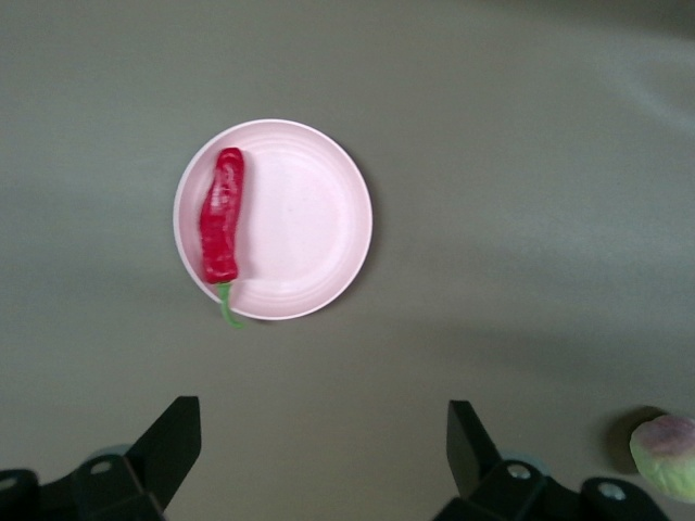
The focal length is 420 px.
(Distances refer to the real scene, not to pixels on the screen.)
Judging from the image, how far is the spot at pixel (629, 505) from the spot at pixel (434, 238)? 35.3 cm
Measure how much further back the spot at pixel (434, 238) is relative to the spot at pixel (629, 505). 34.3 cm
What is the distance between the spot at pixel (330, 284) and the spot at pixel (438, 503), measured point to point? 27.0 cm
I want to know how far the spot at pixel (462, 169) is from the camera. 42.6 cm
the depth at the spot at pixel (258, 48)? 42.6 cm
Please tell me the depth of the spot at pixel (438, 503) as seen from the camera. 45.9 cm
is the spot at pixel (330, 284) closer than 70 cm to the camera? yes
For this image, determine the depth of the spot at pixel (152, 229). 44.8 cm
